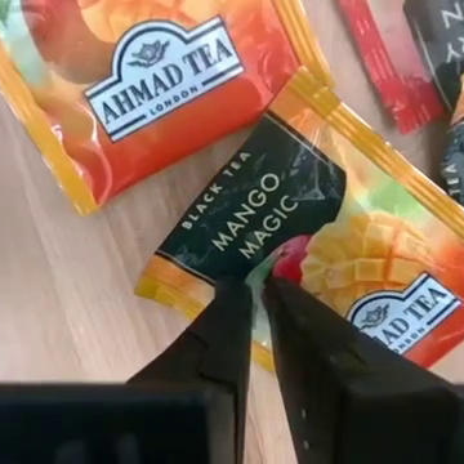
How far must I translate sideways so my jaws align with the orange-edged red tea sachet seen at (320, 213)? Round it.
right 0.01 m
